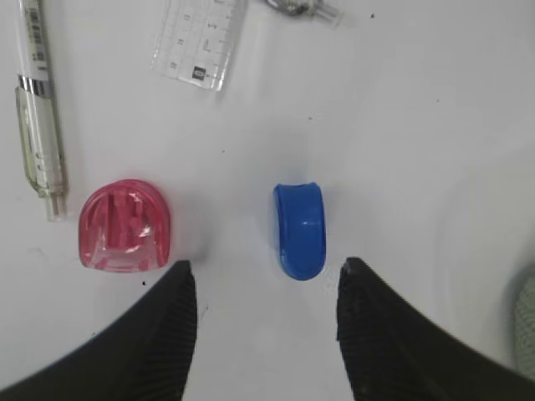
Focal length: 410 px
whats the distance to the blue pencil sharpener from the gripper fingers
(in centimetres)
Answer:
4.5 centimetres
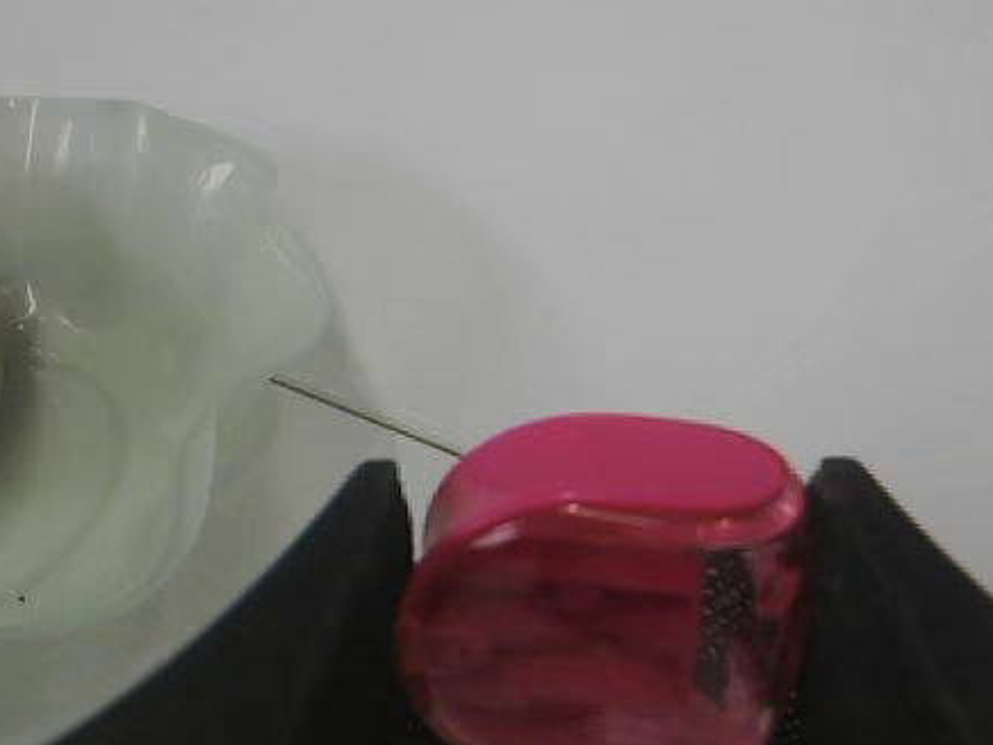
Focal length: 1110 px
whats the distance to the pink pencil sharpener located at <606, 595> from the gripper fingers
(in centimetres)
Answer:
2.1 centimetres
